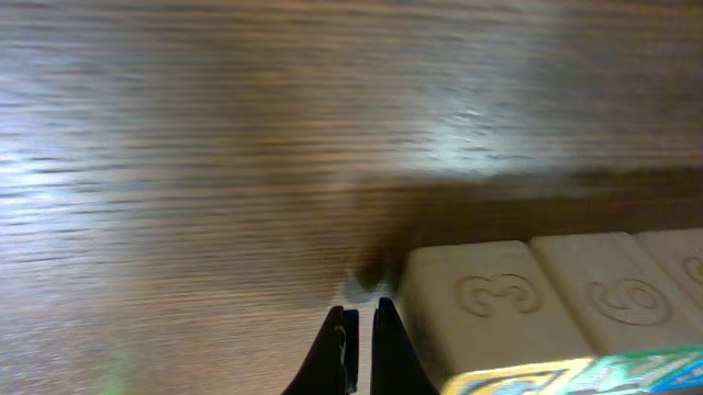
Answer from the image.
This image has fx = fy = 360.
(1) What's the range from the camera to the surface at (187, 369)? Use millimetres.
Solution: 116 mm.
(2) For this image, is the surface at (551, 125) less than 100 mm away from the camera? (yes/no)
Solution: Yes.
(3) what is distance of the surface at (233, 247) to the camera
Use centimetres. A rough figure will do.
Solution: 8 cm.
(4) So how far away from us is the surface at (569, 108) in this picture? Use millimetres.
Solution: 64 mm.
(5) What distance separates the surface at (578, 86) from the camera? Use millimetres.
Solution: 61 mm.
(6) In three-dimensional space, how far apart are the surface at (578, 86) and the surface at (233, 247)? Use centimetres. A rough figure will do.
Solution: 7 cm.
